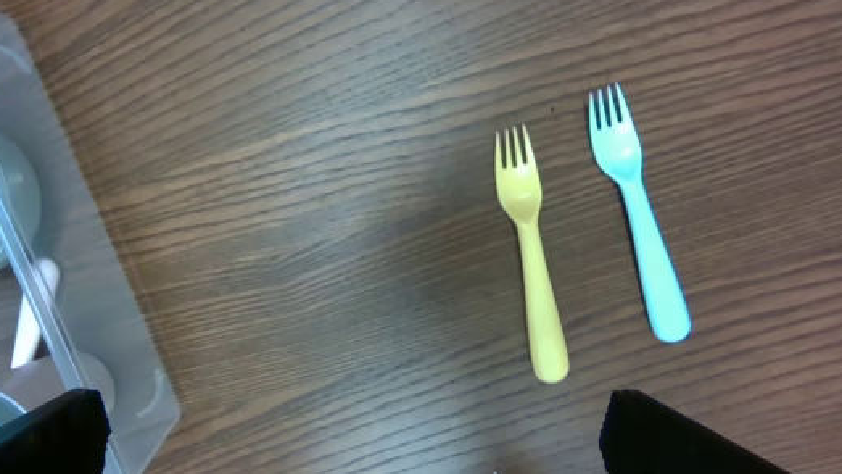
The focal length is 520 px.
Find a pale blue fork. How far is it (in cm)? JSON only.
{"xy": [614, 133], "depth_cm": 29.8}
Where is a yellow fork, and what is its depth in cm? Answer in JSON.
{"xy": [517, 179], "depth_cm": 30.9}
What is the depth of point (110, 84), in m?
0.34
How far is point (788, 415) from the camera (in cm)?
31.8
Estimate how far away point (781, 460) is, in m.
0.32
